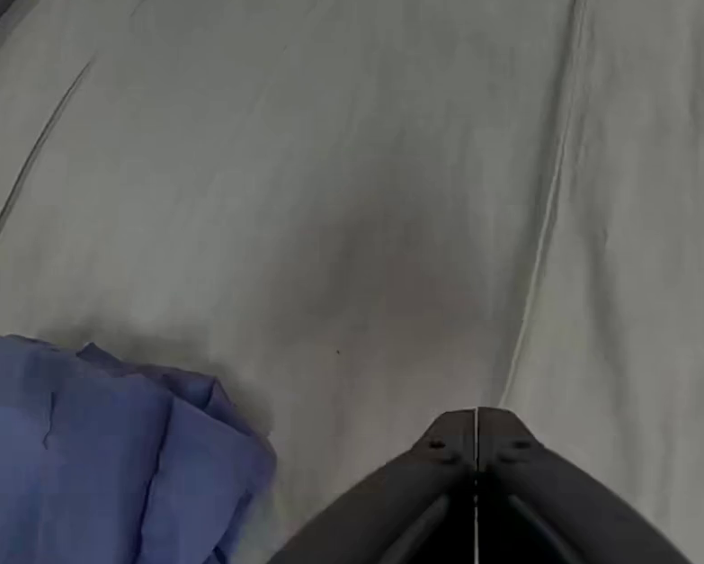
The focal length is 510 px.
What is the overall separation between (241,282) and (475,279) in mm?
132

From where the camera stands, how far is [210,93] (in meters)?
0.379

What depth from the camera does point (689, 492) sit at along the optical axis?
0.168m

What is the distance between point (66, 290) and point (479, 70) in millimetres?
328

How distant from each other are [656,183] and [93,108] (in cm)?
47.8

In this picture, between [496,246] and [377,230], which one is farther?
[377,230]

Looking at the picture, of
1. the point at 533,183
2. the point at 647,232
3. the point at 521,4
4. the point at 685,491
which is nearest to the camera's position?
the point at 685,491

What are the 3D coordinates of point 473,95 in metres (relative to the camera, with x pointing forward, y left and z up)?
(0.285, -0.071, 0.111)

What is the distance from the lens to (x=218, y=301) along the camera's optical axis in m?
0.292

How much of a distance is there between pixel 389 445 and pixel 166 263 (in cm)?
18.4

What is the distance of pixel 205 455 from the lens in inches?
8.73

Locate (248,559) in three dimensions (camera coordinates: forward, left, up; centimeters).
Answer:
(22.6, 5.5, -13.3)

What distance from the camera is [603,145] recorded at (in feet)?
0.787

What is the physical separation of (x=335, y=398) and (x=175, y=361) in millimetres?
103

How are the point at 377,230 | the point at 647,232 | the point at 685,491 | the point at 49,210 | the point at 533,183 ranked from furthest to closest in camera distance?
the point at 49,210 → the point at 377,230 → the point at 533,183 → the point at 647,232 → the point at 685,491

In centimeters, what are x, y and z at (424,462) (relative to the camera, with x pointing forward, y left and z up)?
(9.2, -1.2, -3.4)

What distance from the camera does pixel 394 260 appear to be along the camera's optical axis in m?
0.260

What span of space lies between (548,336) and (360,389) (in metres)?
0.090

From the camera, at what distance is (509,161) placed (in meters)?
0.258

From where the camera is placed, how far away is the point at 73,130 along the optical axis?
44.1 centimetres

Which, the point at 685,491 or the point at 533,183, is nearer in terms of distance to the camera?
the point at 685,491

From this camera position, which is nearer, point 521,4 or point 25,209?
point 521,4

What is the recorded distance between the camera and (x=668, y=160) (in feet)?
0.730
